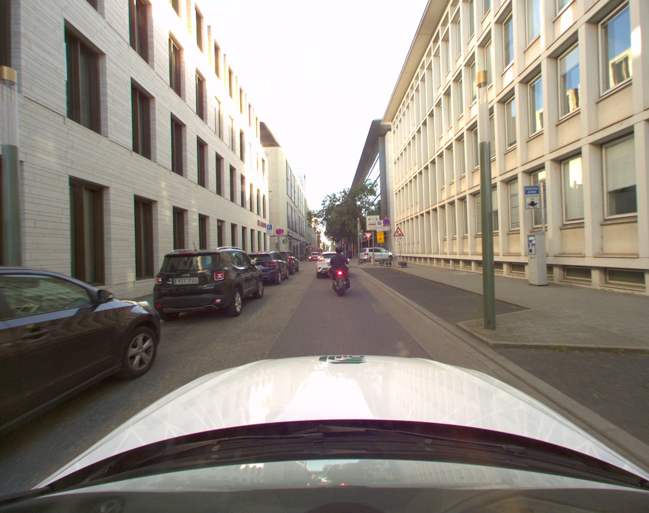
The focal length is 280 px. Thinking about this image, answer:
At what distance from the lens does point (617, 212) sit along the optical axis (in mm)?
7473

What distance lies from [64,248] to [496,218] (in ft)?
49.7

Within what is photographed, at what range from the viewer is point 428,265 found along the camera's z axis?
66.6 feet

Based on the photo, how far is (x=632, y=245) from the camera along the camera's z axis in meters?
6.33

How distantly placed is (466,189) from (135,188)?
14.4 meters

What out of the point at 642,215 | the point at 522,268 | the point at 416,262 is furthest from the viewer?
the point at 416,262

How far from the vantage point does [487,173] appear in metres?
4.65

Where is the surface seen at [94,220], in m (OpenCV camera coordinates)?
(-7.05, -1.09, 8.96)

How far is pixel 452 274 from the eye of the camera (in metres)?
13.1

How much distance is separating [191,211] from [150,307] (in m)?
11.1

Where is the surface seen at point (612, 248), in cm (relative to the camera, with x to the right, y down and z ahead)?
(741, -19, 682)

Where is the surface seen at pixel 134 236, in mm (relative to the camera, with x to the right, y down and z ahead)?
(-6621, -695, 10184)

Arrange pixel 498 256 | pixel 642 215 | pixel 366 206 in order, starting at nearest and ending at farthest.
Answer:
1. pixel 642 215
2. pixel 498 256
3. pixel 366 206

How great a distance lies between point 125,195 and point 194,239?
4793 millimetres

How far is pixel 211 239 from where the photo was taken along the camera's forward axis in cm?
1641

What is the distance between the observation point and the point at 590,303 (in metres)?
5.86

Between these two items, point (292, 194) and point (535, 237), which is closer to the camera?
point (535, 237)

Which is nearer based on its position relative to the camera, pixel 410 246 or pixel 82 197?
pixel 82 197

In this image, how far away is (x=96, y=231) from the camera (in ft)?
29.4

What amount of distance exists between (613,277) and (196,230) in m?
16.1

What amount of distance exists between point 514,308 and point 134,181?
12285 mm

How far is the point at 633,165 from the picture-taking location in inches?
235

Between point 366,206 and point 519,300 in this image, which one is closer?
point 519,300
